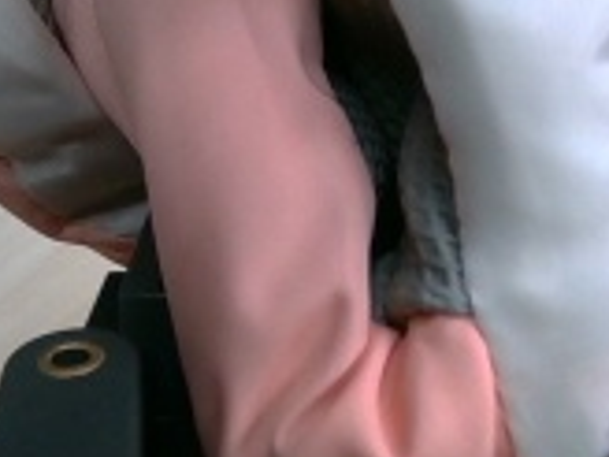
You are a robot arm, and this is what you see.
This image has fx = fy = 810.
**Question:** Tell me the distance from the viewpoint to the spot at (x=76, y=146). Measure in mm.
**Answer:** 93 millimetres

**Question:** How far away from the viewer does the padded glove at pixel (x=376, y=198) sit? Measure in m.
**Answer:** 0.075 metres

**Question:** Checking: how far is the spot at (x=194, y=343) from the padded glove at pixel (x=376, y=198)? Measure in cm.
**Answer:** 2.1 centimetres

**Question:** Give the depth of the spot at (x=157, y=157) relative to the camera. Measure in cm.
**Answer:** 7.1 centimetres

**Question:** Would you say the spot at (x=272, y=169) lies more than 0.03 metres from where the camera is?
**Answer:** Yes

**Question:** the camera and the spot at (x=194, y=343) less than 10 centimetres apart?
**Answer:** Yes

